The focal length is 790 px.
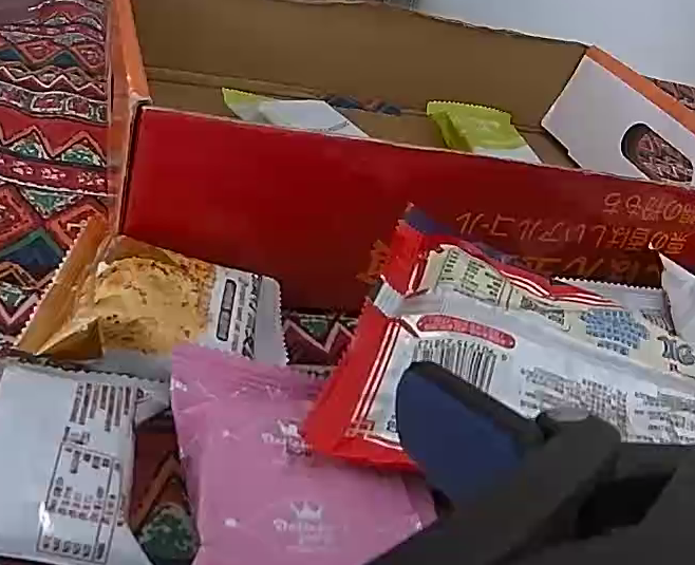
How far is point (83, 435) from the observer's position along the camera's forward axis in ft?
0.562

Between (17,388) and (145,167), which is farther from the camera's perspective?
(145,167)

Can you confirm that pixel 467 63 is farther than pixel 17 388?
Yes

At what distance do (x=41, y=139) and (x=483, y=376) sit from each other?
241 millimetres

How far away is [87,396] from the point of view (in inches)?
7.18

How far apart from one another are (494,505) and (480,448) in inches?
1.26

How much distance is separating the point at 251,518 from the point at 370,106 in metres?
0.364

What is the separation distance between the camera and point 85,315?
20.9 centimetres

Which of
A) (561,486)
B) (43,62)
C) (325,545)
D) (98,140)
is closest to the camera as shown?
(561,486)

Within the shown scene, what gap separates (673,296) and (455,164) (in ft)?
0.353

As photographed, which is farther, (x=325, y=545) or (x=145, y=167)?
(x=145, y=167)

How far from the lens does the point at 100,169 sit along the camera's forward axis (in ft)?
1.093

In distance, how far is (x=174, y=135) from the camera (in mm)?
232

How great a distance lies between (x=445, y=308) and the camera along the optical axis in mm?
223

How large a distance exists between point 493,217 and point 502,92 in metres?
0.259

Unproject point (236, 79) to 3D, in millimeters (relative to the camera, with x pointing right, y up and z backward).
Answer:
(-65, 121, -459)

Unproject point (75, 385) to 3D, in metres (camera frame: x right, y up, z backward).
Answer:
(-0.065, -0.026, -0.184)

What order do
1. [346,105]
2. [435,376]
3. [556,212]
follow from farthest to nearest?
[346,105]
[556,212]
[435,376]

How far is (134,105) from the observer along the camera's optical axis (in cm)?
22.7

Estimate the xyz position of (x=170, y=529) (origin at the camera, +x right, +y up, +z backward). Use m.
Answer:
(-0.041, -0.062, -0.186)

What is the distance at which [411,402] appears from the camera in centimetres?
13.4

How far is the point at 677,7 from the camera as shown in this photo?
1177 mm

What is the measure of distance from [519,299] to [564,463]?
0.144 m
